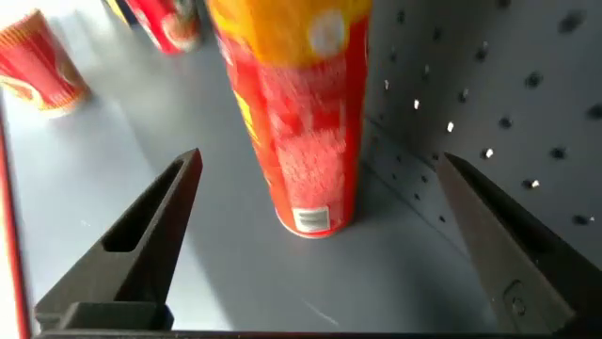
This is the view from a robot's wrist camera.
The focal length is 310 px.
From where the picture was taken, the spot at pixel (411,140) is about 224 millimetres away.
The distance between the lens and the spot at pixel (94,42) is 454 millimetres.
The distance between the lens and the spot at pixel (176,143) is 324 millimetres.
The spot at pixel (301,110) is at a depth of 139 millimetres.
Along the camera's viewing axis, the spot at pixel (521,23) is 128 millimetres out.
